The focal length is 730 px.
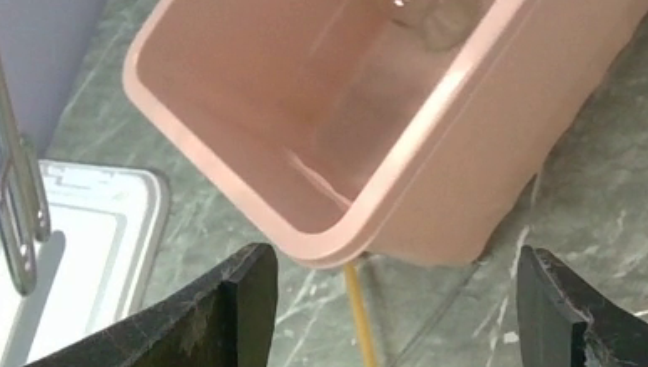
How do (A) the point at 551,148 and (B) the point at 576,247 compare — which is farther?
(A) the point at 551,148

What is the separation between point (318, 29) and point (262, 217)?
0.659 ft

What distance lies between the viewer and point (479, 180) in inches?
14.18

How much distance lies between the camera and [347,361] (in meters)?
0.455

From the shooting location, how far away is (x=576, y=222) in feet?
1.279

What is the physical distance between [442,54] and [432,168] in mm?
182

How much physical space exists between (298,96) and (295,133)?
1.02 inches

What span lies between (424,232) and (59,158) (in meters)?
0.471

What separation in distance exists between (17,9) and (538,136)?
1.778 feet

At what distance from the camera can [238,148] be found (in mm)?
409

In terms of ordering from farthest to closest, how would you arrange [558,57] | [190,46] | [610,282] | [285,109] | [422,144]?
[285,109], [190,46], [610,282], [558,57], [422,144]

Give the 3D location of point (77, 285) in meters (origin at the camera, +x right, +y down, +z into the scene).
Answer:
(-0.195, 0.082, 0.616)

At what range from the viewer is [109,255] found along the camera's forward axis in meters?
0.604

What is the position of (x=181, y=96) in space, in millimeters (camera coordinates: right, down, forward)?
(-82, -51, 441)

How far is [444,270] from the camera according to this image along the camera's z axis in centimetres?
43.3

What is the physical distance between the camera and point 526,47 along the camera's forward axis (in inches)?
12.39

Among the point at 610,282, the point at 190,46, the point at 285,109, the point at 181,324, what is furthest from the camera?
the point at 285,109

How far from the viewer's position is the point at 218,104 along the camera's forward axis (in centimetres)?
46.5

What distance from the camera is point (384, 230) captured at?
1.065ft

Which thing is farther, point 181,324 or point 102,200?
point 102,200

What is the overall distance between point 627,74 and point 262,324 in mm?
328

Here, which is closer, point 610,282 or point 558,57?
point 558,57

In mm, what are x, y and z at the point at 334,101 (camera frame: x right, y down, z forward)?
(9, -58, 518)
